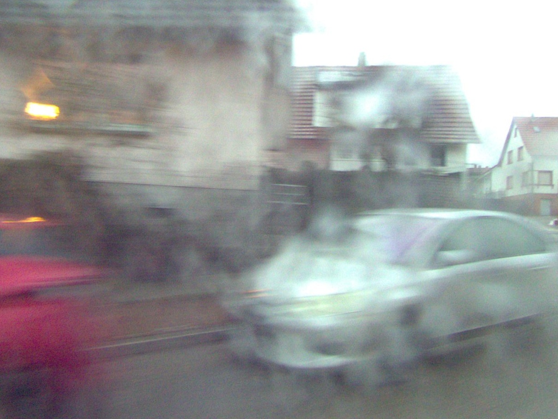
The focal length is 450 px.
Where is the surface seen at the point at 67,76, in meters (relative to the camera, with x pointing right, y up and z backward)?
(-2.52, 1.52, -5.09)

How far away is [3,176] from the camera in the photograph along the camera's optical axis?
16.9 feet

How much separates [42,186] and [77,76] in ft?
4.54

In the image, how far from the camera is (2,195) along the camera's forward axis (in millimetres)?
5095

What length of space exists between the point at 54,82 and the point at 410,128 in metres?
9.85

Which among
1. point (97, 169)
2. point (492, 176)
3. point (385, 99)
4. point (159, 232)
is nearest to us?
point (159, 232)

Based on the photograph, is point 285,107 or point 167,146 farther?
point 285,107

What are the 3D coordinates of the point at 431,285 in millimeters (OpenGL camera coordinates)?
(1346, -654, -4257)

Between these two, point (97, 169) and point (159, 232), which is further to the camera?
point (97, 169)

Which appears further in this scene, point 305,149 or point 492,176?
point 492,176

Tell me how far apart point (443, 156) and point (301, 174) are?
11.0 m

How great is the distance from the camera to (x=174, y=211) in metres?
7.72

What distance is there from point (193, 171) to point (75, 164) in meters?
2.07

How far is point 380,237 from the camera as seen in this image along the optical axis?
19.6 feet

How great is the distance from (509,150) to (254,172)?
165 feet

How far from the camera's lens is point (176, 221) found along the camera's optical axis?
7.69 m

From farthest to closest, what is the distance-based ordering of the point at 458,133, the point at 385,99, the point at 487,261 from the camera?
the point at 458,133
the point at 385,99
the point at 487,261

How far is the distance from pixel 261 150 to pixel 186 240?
86.4 inches

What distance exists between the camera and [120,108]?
635 centimetres

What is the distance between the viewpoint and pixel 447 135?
23.1 meters

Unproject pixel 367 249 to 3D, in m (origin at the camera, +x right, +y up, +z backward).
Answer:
(0.86, -0.39, -4.67)

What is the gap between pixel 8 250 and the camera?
2.42 metres

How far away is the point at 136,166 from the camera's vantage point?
769 cm
